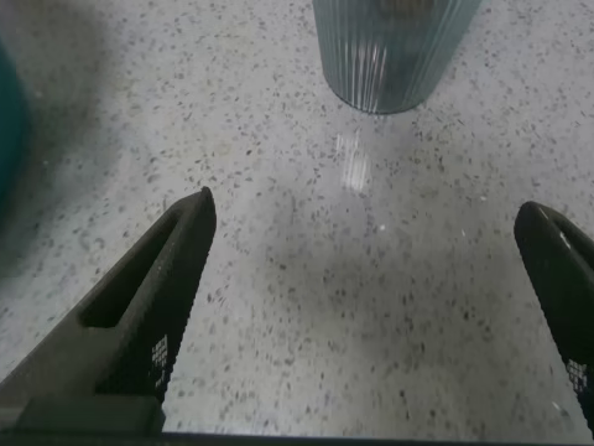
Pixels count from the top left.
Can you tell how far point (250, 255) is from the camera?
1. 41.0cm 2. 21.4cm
2

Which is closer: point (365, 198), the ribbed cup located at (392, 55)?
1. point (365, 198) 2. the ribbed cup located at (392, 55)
2

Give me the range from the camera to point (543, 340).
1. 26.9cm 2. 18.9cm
2

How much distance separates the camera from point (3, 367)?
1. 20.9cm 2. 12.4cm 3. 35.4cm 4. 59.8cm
1

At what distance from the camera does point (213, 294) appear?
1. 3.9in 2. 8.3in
2

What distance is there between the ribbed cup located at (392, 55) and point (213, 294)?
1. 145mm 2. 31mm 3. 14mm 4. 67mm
1

